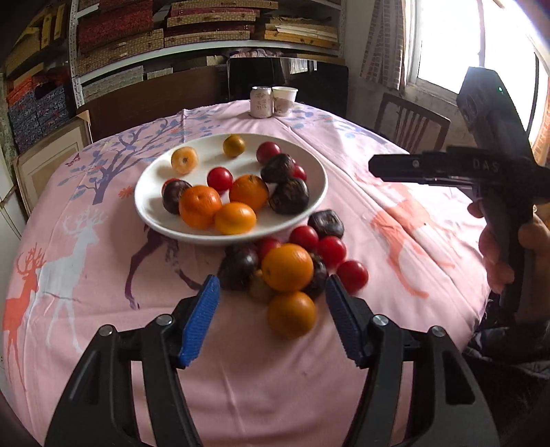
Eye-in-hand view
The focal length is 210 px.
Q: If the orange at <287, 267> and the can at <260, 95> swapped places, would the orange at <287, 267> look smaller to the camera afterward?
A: Yes.
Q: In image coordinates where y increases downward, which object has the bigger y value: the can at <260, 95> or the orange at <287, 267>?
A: The orange.
